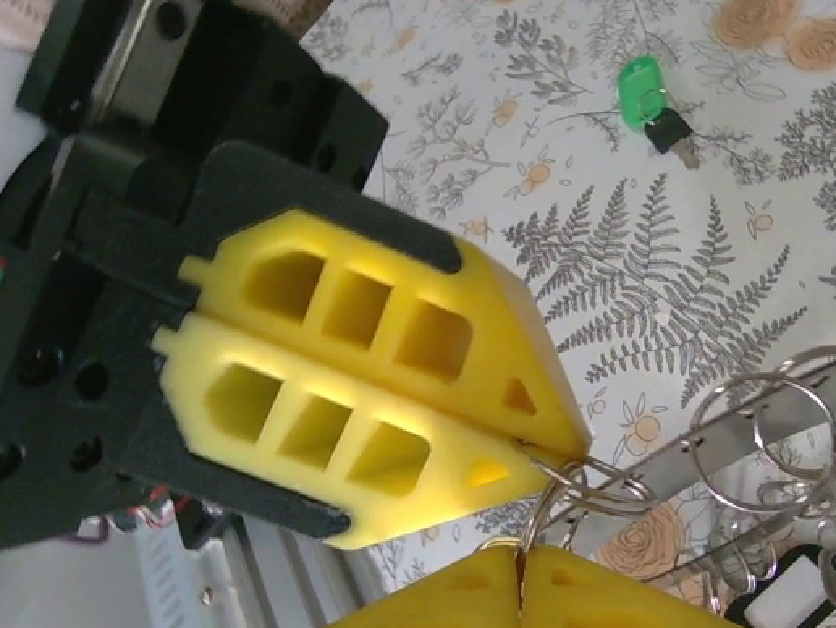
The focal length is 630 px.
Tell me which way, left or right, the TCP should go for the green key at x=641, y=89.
right
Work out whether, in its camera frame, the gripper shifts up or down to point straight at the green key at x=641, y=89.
up
